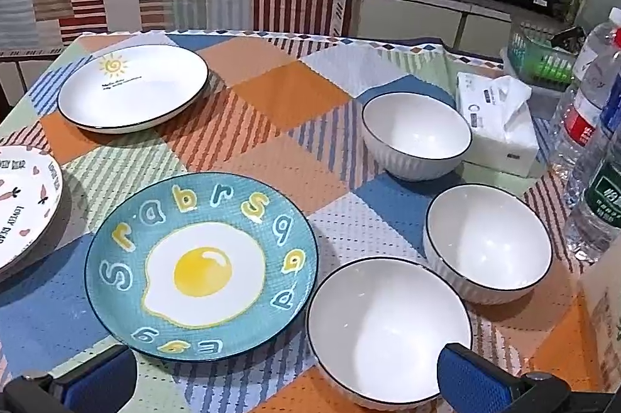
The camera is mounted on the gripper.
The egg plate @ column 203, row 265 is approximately 9.5 inches in width.
